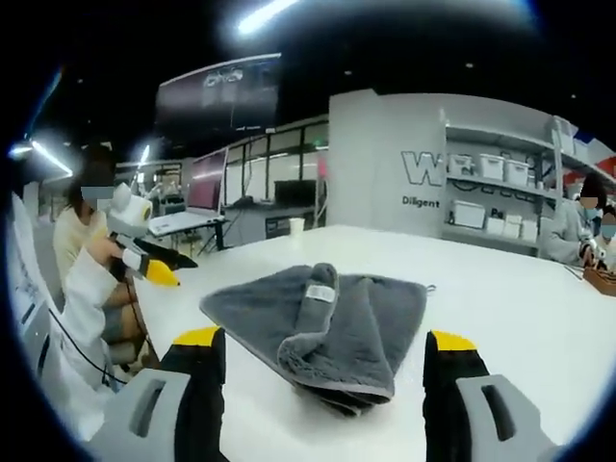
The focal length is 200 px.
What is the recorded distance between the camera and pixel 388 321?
313 millimetres

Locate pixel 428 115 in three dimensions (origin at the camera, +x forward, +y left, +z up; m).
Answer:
(2.094, -1.484, 1.705)

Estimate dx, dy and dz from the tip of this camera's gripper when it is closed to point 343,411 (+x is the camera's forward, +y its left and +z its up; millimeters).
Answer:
(29, -13, -125)

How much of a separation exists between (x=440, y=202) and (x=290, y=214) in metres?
2.00

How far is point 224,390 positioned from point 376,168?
283.6 centimetres

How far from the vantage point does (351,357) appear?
0.21 metres

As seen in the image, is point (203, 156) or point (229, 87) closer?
point (229, 87)

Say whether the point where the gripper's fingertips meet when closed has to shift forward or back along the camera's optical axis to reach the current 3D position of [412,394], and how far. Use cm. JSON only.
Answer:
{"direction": "forward", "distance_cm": 4.1}

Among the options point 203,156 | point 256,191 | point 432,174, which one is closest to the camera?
point 203,156

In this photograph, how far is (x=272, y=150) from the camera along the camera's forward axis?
165.15 inches

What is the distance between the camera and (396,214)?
267.4 centimetres

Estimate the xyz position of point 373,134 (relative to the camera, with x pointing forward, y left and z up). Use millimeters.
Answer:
(2501, -755, 1478)

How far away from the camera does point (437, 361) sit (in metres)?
0.07

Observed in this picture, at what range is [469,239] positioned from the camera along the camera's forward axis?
6.595 feet

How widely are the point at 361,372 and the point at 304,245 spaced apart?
2.132 ft

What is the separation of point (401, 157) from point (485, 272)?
2.38m

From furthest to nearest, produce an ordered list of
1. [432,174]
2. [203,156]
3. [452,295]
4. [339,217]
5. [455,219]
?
[339,217], [432,174], [455,219], [203,156], [452,295]

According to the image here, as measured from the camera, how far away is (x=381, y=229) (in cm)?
282.3

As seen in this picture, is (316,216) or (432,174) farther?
(316,216)

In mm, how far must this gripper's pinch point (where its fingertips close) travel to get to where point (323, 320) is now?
183

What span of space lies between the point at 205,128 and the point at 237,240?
1878 millimetres

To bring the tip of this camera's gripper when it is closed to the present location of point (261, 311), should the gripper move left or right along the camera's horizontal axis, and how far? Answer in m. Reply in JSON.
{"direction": "left", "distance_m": 0.116}

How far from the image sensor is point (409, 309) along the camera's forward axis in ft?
1.13

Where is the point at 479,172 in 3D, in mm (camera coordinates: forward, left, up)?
(1517, -1632, 688)

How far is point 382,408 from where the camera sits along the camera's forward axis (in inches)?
6.12

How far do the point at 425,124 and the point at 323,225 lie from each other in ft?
7.02

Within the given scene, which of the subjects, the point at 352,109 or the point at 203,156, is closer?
the point at 203,156
